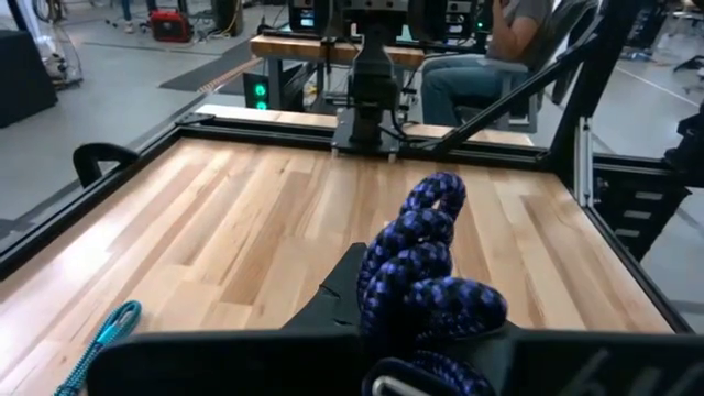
In camera coordinates, the point at (490, 89) has a depth of 174.9 cm.
The point at (411, 154) is at a depth of 66.8 cm.
Taking depth into account, the point at (411, 154) and the point at (124, 239) are 47.5 cm apart.
Given the point at (124, 239) and the point at (53, 189), the farther one from the lens is the point at (53, 189).
The point at (167, 136) sits 66.0 cm from the camera.
Relative to the camera, the point at (556, 72) sits at a depth of 56.0 cm.
From the viewpoint of this photo, the point at (528, 54) is 169.0 cm away.
